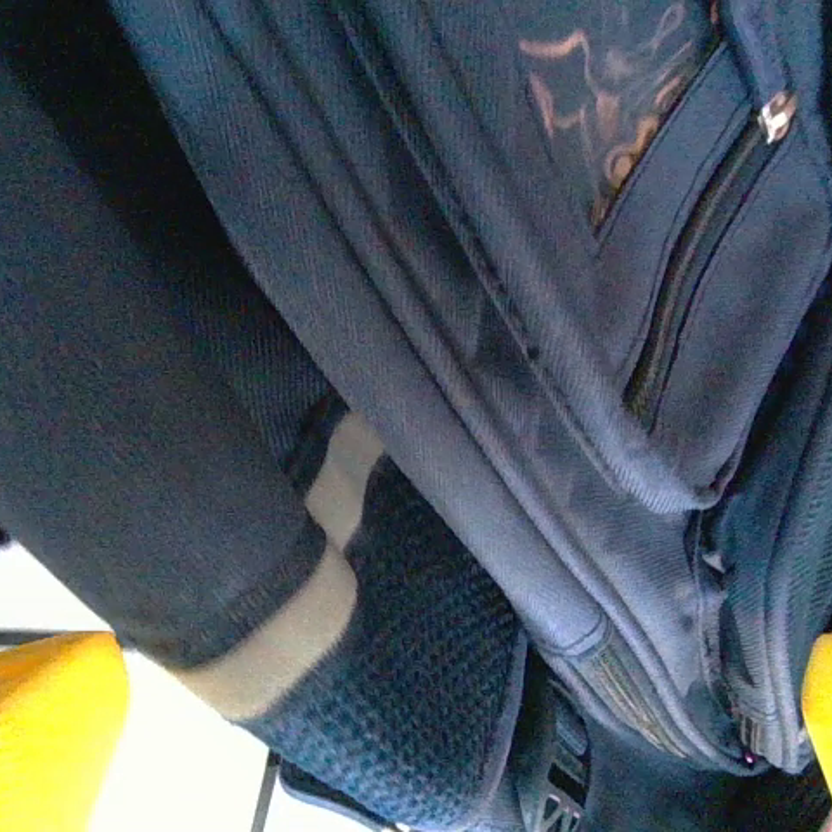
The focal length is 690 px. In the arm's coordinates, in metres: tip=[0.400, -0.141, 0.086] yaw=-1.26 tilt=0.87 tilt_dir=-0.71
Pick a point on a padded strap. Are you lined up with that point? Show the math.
Padded strap: at (404, 640)
Where the gripper would land if it went straight down: (352, 624)
Offset right in the picture ≈ 0.012 m
Offset up in the picture ≈ -0.006 m
Picture right, in the arm's axes = (cos(yaw), sin(yaw)) = (cos(-1.26), sin(-1.26)) = (0.306, -0.952)
Picture up, in the arm's axes = (-sin(yaw), cos(yaw)) = (0.952, 0.306)
Move = offset right × picture right + offset up × picture up = 0.012 × (0.306, -0.952) + (-0.006) × (0.952, 0.306) = (-0.002, -0.013) m
New position = tip + move = (0.400, -0.141) + (-0.002, -0.013) = (0.398, -0.154) m
Length of the move = √((-0.002)² + (-0.013)²) = 0.013 m
Lined up (within 0.02 m)? 0.013 < 0.02, so yes
